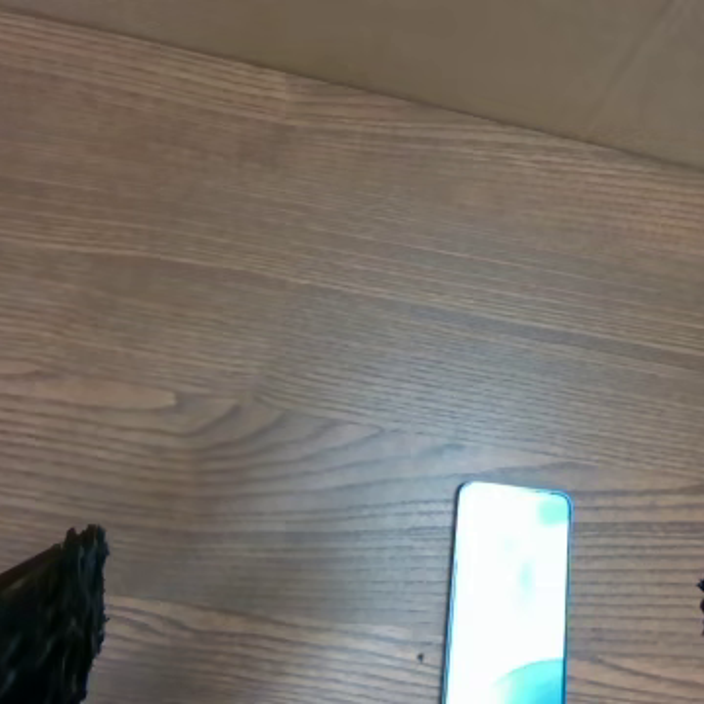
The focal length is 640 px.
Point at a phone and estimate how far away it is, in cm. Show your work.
Location: (513, 519)
Opposite edges: (451, 591), (566, 600)
Span in pixels = sqrt((566 - 451)^2 + (600 - 591)^2) = 115 px
Actual span: about 7.3 cm
Depth = focal length * actual span / span in pixels = 640 * 7.3 / 115 = 40.6 cm
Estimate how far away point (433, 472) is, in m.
0.41
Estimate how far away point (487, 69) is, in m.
0.44
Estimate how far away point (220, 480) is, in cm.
39.0
